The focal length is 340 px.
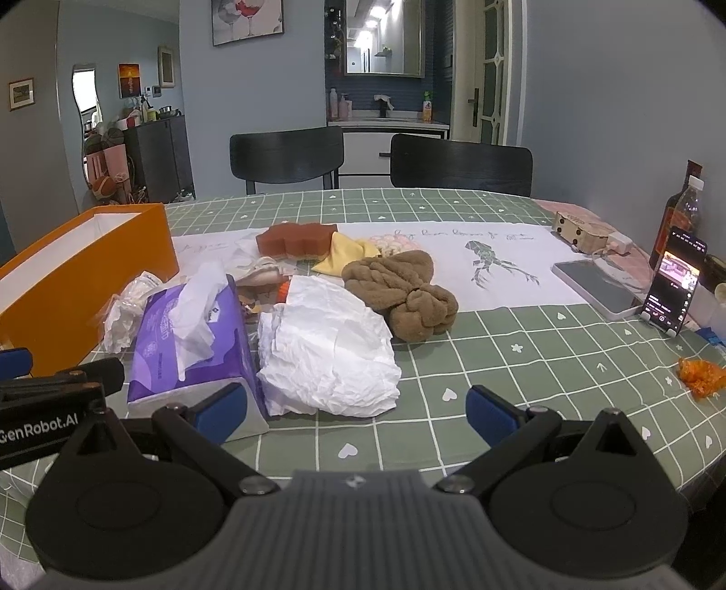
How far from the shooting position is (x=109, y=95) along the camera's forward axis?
6.615 feet

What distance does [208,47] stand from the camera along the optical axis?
1.441 metres

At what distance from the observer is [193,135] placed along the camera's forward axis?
1778 mm

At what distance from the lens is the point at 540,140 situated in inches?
39.26

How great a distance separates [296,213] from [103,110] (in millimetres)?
3005

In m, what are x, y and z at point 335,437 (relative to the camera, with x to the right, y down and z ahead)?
(-0.020, 0.103, 0.254)

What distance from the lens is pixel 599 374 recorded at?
0.962 ft

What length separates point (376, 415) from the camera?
0.877 feet

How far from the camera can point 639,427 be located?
22.9 cm

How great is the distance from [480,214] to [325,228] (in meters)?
0.369

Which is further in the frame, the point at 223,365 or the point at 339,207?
the point at 339,207

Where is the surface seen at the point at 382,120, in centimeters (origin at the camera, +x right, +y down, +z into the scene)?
(14.9, -125.3, 205.3)

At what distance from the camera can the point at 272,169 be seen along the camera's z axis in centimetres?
112.4

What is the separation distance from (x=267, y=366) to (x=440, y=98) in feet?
7.708

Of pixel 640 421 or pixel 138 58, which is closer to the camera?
pixel 640 421

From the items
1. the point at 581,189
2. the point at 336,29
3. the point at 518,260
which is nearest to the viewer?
the point at 518,260

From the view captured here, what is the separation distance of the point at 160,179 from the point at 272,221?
117.13 inches

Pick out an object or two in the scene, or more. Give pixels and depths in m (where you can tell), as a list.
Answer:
- tissue pack [191,345]: 0.215 m
- plush cloth [399,291]: 0.334 m
- flat tablet [599,286]: 0.425 m
- white paper [331,354]: 0.277 m
- orange scrap [701,377]
- propped phone [679,282]
